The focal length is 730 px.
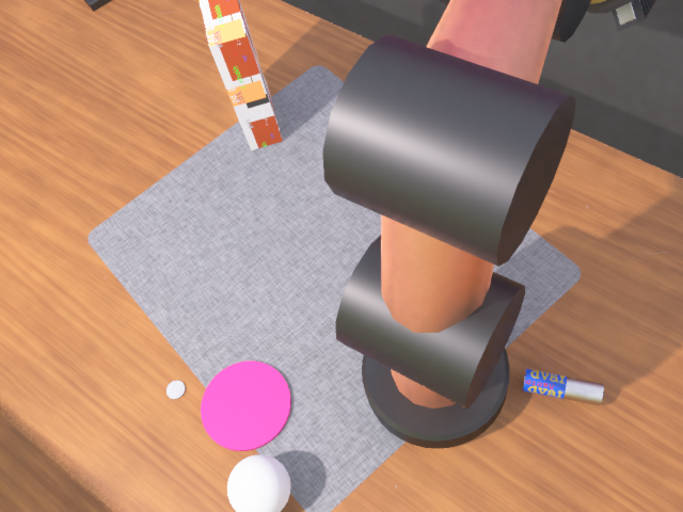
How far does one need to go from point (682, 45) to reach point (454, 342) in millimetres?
614

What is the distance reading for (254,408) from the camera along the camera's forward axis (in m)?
0.718

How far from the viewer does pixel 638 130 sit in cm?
107.2

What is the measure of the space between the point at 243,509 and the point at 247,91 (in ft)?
1.420

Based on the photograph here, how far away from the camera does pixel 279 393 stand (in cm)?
72.2

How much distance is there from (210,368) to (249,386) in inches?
1.93

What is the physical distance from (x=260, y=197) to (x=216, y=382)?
8.90 inches

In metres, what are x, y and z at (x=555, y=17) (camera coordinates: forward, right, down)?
(0.545, 0.160, -0.179)

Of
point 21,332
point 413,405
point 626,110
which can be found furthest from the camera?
point 626,110

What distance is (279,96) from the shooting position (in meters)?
0.917

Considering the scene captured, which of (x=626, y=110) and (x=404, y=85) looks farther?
(x=626, y=110)

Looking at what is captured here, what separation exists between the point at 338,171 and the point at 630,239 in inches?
17.50

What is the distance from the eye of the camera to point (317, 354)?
0.740m

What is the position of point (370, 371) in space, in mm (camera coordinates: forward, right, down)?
(686, 28, 109)

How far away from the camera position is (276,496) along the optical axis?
0.633 m

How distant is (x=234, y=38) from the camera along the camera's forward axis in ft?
2.398

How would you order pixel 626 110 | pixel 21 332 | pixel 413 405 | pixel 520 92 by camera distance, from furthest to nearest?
1. pixel 626 110
2. pixel 21 332
3. pixel 413 405
4. pixel 520 92

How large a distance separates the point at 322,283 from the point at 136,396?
22.5 centimetres

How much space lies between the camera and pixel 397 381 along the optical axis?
648mm

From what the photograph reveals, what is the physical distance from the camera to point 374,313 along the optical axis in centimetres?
54.4

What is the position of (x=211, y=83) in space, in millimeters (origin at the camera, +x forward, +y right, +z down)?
(944, -168, -224)

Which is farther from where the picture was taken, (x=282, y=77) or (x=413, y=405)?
(x=282, y=77)

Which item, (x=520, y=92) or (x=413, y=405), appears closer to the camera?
(x=520, y=92)
